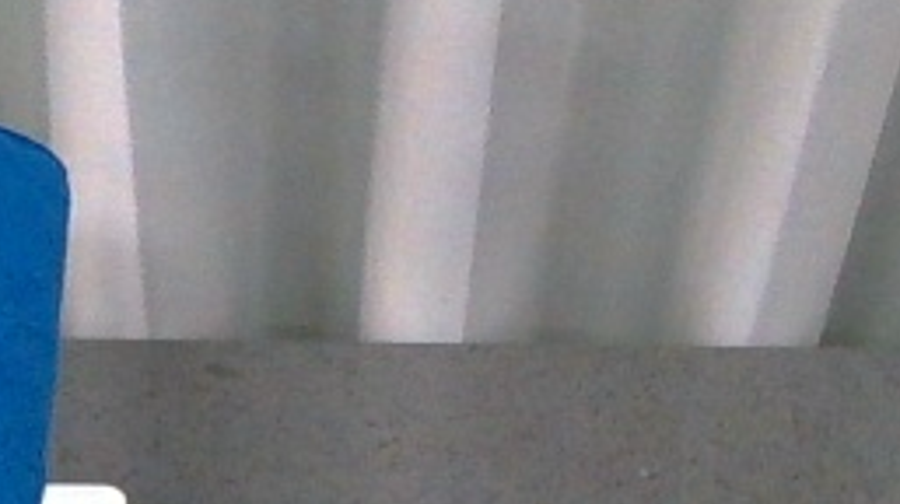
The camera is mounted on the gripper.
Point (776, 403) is 0 mm above the table.
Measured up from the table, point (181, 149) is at 99 mm.
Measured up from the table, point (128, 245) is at 54 mm.
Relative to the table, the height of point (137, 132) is 111 mm.
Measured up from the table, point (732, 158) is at 93 mm.
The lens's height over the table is 351 mm.
